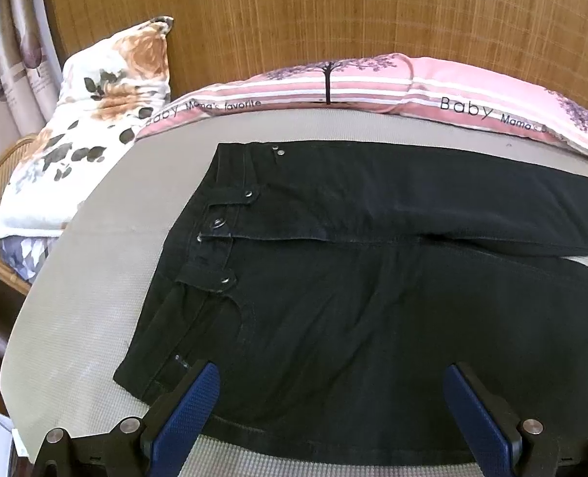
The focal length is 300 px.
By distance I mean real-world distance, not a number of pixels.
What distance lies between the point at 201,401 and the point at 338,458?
0.126 m

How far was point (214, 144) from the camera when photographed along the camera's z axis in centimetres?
47.4

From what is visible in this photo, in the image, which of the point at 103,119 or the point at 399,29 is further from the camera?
the point at 103,119

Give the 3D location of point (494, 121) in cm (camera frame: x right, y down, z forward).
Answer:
(33.6, -21.9, 40.8)

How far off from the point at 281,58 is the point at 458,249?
590mm

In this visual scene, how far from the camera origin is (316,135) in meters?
0.444

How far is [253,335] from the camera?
0.748 feet

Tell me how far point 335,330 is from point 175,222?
22.5 cm

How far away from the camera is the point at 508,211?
0.966 ft

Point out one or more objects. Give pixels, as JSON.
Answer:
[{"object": "floral pillow", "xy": [86, 135]}]

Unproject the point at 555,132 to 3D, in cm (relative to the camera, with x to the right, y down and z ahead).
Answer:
(46.7, -22.3, 37.2)

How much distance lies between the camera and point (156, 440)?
0.062 metres

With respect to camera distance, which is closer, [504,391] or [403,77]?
[504,391]

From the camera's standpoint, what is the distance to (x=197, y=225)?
0.322 meters

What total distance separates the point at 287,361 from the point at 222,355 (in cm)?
5.3

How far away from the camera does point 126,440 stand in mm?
60

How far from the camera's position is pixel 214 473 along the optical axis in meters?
0.161

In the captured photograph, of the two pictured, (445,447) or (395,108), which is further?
(395,108)
